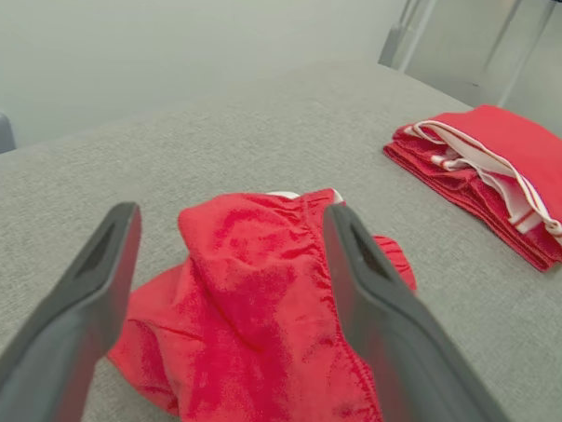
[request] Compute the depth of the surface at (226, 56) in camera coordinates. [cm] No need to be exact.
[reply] 82
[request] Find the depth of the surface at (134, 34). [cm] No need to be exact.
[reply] 66
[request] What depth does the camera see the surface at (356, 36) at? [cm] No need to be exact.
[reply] 108
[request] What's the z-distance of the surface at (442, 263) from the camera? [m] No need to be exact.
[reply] 0.35
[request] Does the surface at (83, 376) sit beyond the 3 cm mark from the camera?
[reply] Yes
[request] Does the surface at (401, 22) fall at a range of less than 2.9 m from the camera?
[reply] Yes
